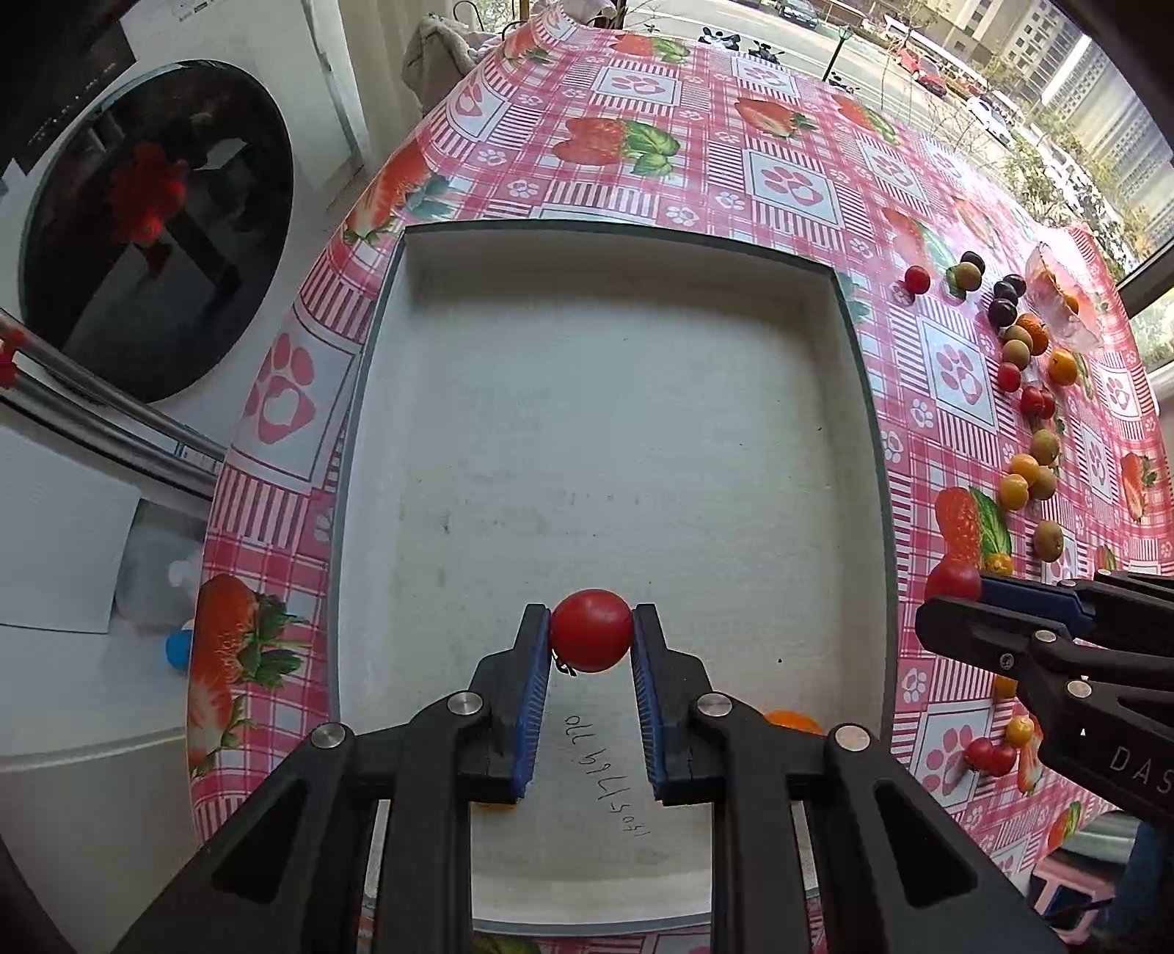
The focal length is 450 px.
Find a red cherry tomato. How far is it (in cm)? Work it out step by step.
Pixel: (591, 641)
Edge pixels: (591, 588), (591, 673)
Size in the image = 673 - 588 = 85 px
Real size ≈ 2.3 cm
Depth = focal length · real size / size in the image = 450 · 2.3 / 85 = 12.2 cm
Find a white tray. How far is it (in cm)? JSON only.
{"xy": [587, 382], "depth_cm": 19.2}
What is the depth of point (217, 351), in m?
0.49
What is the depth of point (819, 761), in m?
0.06
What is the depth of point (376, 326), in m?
0.16
